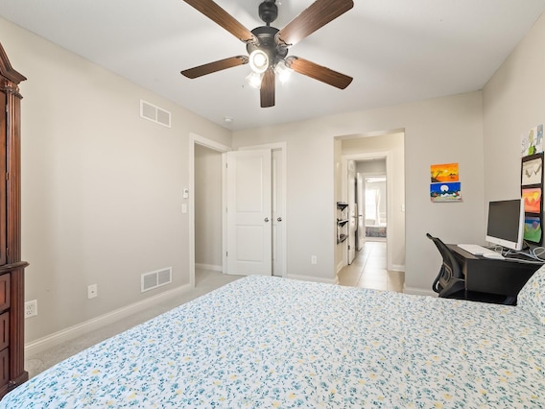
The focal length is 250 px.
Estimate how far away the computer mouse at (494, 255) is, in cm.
186.3
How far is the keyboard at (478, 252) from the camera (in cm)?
203.0
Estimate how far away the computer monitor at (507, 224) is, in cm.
193.3
